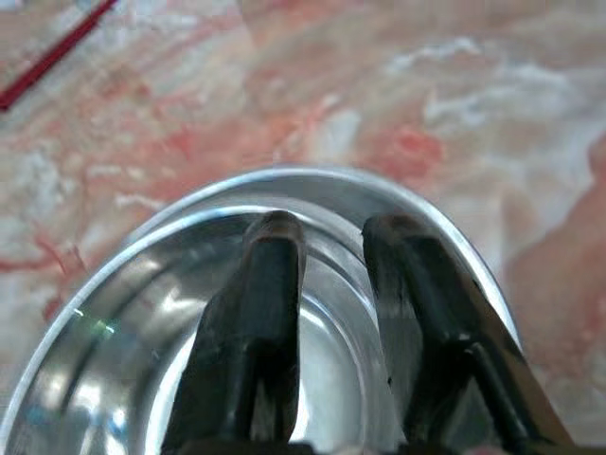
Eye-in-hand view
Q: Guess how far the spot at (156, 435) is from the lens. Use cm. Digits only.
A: 14.4
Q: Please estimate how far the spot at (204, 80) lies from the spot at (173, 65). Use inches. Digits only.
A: 2.9
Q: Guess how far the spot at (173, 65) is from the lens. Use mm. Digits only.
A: 395
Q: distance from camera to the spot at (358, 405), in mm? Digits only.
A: 129
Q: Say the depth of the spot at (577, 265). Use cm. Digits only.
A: 14.0
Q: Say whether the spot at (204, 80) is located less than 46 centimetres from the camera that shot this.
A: yes
